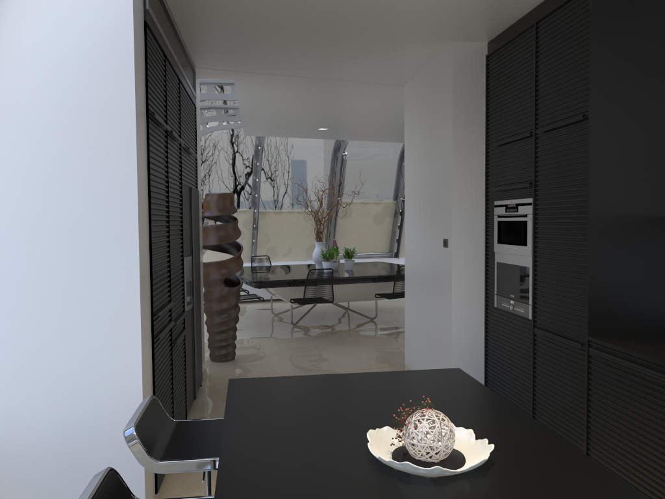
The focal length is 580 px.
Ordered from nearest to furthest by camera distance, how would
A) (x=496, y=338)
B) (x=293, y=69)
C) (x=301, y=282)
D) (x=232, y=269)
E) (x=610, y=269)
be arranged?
1. (x=610, y=269)
2. (x=496, y=338)
3. (x=293, y=69)
4. (x=232, y=269)
5. (x=301, y=282)

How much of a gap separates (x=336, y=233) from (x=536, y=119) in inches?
316

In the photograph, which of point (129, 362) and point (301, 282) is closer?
point (129, 362)

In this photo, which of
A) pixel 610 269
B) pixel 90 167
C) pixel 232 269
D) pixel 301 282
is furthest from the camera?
pixel 301 282

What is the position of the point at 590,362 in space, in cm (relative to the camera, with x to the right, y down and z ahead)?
(144, 63, 322)

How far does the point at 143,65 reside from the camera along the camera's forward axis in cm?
295

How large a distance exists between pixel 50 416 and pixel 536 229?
3.03 meters

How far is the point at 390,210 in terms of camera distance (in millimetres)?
11943

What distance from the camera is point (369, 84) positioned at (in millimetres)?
5857

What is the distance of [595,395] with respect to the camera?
10.4 feet

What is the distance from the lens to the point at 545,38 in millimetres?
3645

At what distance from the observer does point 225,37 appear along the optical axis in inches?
171

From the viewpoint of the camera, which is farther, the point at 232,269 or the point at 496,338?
the point at 232,269

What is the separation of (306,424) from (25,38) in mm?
2193

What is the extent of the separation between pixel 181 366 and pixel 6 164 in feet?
6.34

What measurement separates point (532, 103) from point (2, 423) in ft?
11.7

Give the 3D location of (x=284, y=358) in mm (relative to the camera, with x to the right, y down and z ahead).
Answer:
(-526, 1206, 6349)

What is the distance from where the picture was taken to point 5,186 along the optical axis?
2685 mm

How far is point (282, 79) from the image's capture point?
222 inches

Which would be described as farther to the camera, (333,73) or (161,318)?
(333,73)

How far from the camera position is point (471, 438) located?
166 centimetres

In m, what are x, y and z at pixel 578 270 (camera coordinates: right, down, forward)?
(1.41, 0.12, 3.31)

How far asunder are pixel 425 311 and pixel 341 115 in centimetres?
332
